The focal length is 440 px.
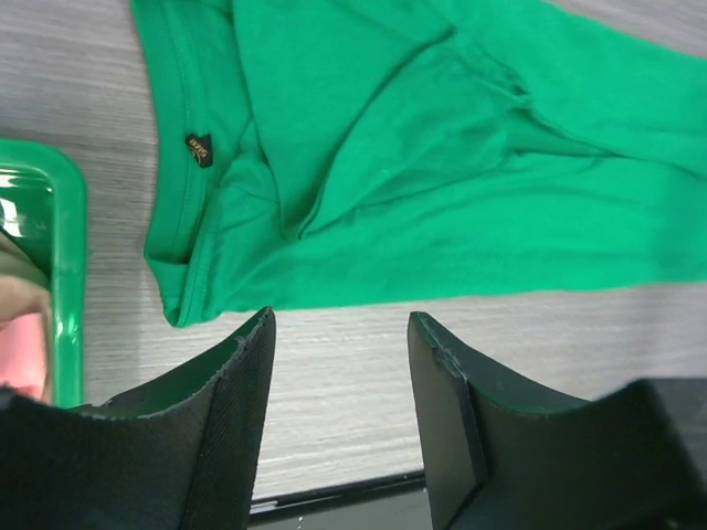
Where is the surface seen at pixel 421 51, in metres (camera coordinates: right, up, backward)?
(0.044, 0.141, -0.282)

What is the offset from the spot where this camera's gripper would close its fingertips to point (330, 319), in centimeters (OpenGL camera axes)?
(-1.3, -1.7, -14.6)

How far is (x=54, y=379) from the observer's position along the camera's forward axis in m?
0.18

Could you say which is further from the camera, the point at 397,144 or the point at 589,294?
the point at 589,294

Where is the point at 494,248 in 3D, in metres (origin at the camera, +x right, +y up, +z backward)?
(0.108, 0.014, -0.336)

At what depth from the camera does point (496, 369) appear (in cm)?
9.4

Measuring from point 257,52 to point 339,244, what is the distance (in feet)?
0.40

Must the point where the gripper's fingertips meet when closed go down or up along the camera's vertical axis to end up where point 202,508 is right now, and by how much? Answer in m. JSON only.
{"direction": "down", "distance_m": 0.023}

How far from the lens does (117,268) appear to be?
0.24 meters

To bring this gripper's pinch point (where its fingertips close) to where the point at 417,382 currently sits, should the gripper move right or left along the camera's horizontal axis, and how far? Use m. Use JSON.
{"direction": "right", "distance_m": 0.022}

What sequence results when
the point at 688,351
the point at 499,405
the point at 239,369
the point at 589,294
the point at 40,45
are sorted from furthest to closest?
the point at 688,351, the point at 589,294, the point at 40,45, the point at 239,369, the point at 499,405

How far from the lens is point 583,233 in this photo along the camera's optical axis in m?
0.37

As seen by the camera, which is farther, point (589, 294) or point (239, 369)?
point (589, 294)

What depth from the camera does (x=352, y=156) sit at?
0.27 m

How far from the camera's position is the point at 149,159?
234mm

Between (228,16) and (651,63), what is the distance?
1.150ft

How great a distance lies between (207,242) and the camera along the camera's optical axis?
0.24 m

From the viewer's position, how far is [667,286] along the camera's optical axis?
438mm

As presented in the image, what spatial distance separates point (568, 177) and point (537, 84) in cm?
8.0

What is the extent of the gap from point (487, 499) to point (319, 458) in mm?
267

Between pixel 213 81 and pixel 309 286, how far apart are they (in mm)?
132

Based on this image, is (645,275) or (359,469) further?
(645,275)

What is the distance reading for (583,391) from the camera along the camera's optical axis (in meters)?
0.42

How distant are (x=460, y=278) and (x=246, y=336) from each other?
0.781 ft

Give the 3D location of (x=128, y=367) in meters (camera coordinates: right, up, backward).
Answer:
(-0.131, -0.058, -0.250)

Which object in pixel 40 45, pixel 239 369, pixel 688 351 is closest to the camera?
pixel 239 369

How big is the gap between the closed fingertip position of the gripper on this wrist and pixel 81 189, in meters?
0.12
